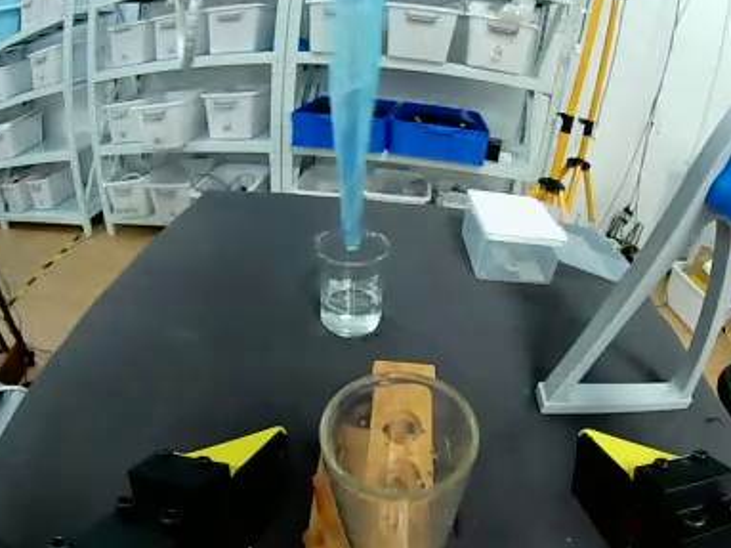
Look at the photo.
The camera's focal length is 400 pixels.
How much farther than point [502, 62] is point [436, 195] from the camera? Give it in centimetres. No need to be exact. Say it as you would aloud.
Sixty-one centimetres

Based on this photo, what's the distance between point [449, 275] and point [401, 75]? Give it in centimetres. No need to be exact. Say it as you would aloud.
One hundred eighty-seven centimetres

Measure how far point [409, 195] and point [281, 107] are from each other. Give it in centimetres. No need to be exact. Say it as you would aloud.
Seventy-eight centimetres

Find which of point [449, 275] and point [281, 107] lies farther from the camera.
Point [281, 107]

